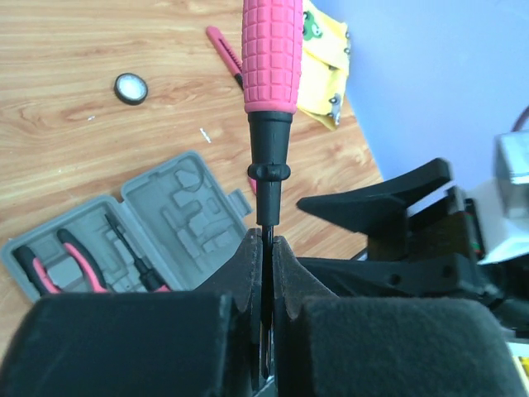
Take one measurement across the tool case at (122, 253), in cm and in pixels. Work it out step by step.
Real size ≈ 27.0 cm
Edge pixels: (31, 299), (242, 193)
Size in pixels = √((242 - 31)² + (299 - 193)²) = 236 px
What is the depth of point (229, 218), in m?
0.47
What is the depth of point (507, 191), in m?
0.19
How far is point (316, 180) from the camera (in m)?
0.61
